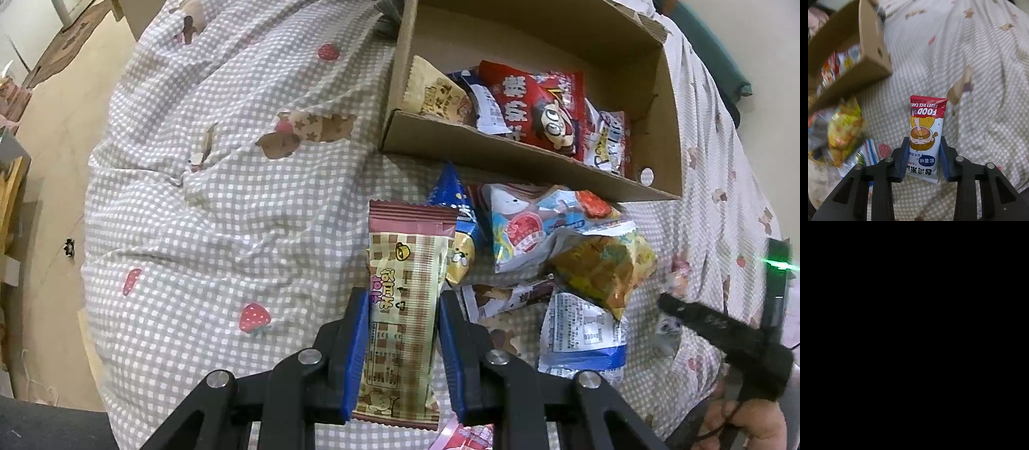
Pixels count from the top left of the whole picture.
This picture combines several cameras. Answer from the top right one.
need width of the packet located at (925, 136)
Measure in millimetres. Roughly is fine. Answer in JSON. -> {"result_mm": 33}
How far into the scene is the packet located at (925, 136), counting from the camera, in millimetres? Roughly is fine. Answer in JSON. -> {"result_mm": 105}
